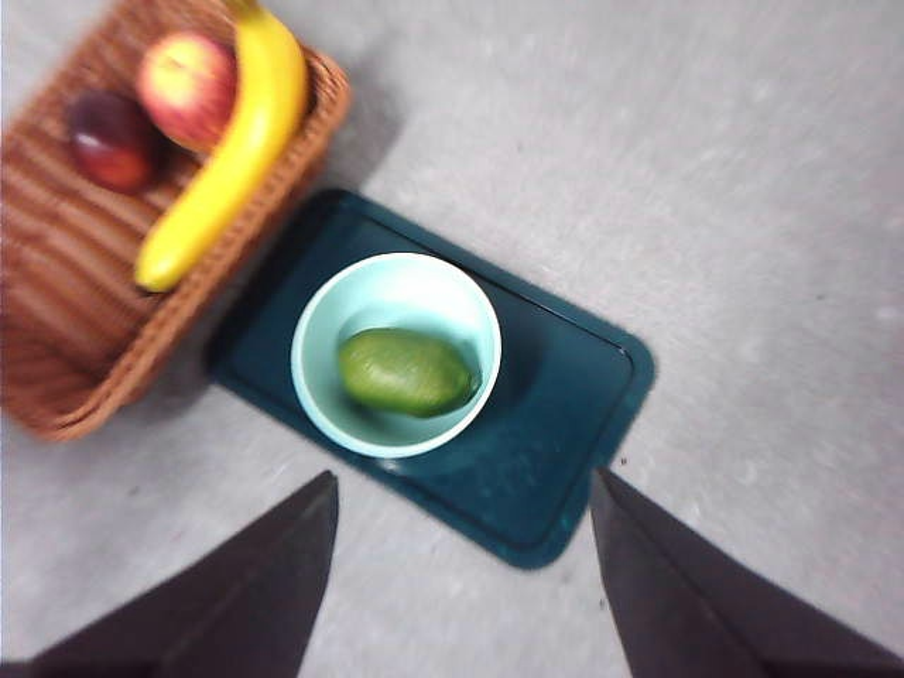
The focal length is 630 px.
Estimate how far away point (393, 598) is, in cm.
38.1
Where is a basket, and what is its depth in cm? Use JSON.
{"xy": [89, 339], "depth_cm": 43.4}
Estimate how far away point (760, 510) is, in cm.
37.7
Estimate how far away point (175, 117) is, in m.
0.41
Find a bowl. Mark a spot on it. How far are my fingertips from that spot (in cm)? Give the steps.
Where the fingertips would meet: at (468, 489), depth ≈ 12.3 cm
Bowl: at (406, 290), depth ≈ 40.2 cm
Ahead = object depth - fingertip depth = 40.2 - 12.3 = 27.9 cm
Right of the fingertips ≈ -3.7 cm
Down from the fingertips ≈ -5.9 cm
Total distance = sqrt(ahead^2 + right^2 + down^2) = sqrt(27.9^2 + (-3.7)^2 + (-5.9)^2) = 28.8 cm
